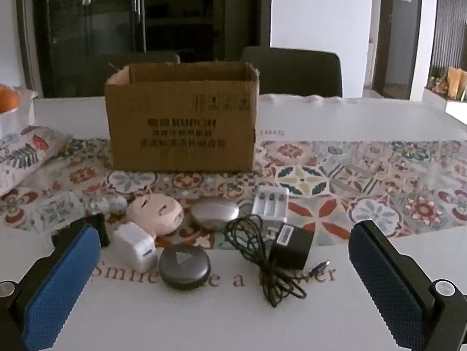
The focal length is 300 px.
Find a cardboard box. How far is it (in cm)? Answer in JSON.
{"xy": [189, 116], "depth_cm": 43.3}
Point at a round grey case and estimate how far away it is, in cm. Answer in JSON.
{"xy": [184, 265], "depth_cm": 28.2}
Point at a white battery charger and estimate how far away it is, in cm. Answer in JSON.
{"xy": [135, 245], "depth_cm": 28.1}
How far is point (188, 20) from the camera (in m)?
1.749
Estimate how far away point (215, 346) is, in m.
0.223
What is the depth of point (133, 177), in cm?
47.0
